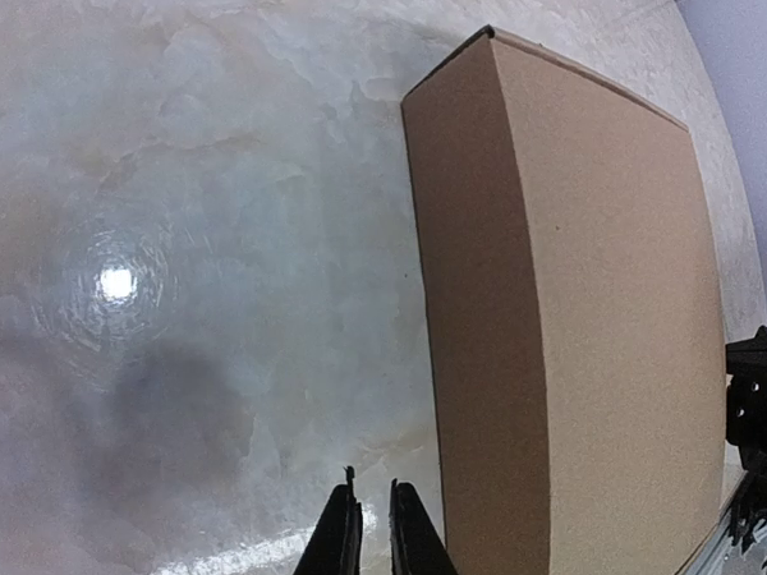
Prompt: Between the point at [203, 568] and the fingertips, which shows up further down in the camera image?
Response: The point at [203, 568] is further down in the camera image.

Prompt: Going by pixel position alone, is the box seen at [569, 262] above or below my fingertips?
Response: The box seen at [569, 262] appears above the fingertips in the camera image.

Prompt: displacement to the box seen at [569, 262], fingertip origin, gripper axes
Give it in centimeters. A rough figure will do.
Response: That's 7 cm right, 3 cm up and 7 cm forward.

